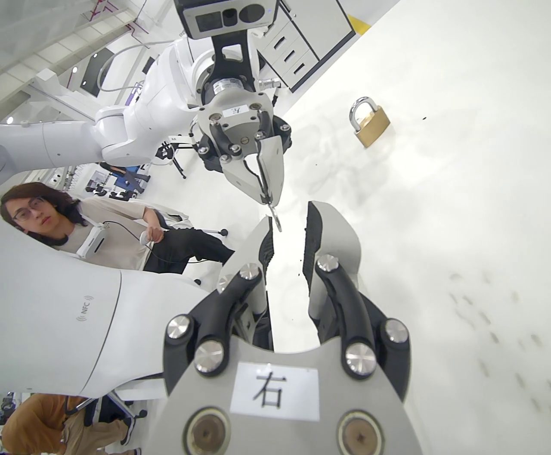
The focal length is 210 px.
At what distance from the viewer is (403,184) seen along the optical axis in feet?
0.743

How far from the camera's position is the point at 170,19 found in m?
4.062

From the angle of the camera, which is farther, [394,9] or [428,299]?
[394,9]

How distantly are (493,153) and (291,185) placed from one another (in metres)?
0.261

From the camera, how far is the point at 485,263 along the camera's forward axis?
0.503 ft

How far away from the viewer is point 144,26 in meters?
4.132

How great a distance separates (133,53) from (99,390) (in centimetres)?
633.0

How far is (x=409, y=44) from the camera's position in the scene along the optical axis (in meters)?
0.292

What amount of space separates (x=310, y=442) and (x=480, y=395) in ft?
0.567

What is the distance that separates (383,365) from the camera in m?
0.061

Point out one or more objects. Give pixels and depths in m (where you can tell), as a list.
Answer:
- table [451, 173]: 0.195 m
- key [274, 217]
- brass padlock [371, 123]: 0.264 m

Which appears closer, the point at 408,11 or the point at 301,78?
the point at 408,11

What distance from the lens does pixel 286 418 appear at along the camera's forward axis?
0.154 ft

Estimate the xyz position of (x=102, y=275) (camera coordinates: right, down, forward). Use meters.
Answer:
(-0.311, 0.098, 0.347)

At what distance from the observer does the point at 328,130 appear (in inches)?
13.94

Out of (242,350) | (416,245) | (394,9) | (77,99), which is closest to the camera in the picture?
(242,350)

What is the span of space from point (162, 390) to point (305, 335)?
0.316 meters

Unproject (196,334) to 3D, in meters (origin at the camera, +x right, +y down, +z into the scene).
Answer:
(-0.027, 0.038, 0.067)
